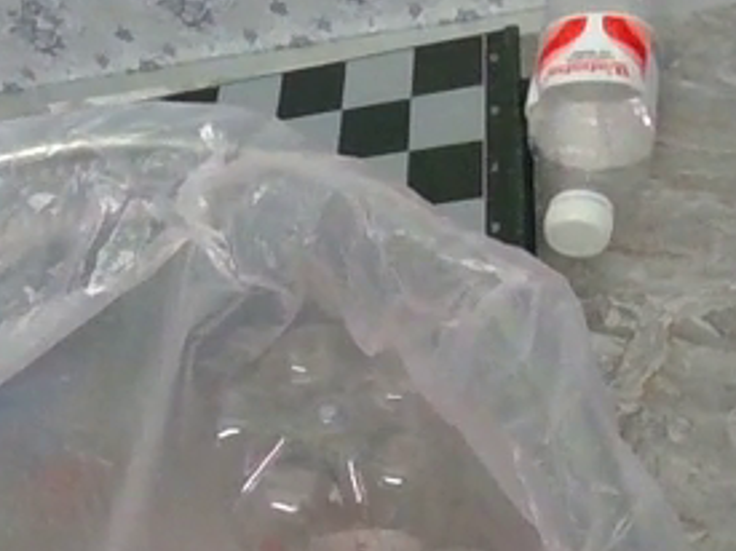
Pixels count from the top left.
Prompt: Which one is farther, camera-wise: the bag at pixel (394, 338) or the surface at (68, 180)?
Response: The surface at (68, 180).

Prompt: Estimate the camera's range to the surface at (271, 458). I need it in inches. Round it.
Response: About 9 in.

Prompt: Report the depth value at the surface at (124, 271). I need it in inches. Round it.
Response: About 10 in.

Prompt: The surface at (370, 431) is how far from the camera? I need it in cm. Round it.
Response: About 23 cm.

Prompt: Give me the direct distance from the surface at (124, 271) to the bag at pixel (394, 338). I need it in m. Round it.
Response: About 0.08 m.

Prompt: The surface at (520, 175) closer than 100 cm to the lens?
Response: Yes.

